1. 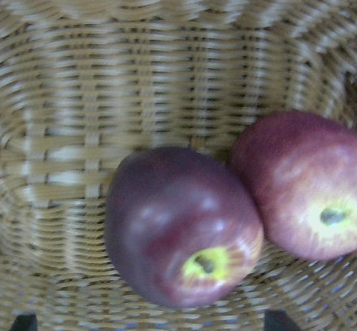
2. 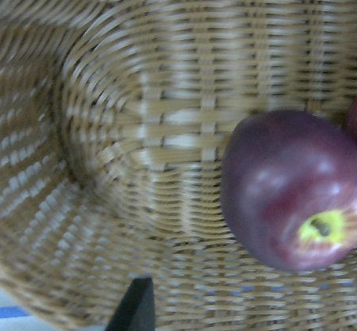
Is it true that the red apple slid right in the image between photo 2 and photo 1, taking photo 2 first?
no

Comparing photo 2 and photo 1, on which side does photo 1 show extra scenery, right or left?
right

